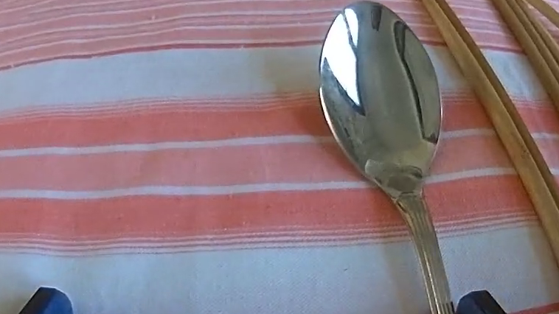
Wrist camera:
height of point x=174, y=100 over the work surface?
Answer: approximately 0.0 centimeters
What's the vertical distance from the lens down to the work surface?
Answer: approximately 11.0 centimeters
